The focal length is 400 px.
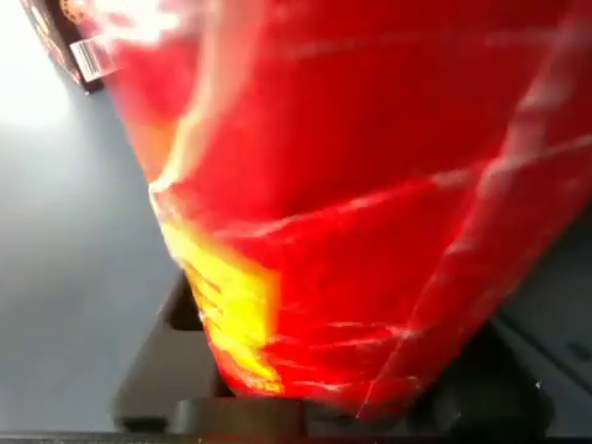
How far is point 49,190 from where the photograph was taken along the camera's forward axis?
261 millimetres

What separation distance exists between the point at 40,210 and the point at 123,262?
0.251 feet

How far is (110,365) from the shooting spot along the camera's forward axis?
0.613 feet

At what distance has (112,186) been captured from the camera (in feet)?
0.87

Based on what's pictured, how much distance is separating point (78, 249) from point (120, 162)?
76 millimetres

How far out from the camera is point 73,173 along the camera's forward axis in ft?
0.89

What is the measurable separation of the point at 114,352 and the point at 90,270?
5.5cm

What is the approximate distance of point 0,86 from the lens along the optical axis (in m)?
0.34

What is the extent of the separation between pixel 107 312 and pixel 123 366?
0.03 m

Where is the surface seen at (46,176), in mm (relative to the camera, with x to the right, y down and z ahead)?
(-173, -31, 270)

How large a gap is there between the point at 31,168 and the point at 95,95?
0.09 metres

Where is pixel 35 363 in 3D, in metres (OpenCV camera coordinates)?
(-0.126, 0.068, 0.188)

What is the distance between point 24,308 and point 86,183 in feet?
0.31

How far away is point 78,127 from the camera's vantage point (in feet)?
1.00

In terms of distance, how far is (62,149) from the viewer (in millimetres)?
288

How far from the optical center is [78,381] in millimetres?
182

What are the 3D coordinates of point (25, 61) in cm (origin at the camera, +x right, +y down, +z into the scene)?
(-25.8, -15.3, 37.0)

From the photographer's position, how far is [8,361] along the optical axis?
0.616 feet
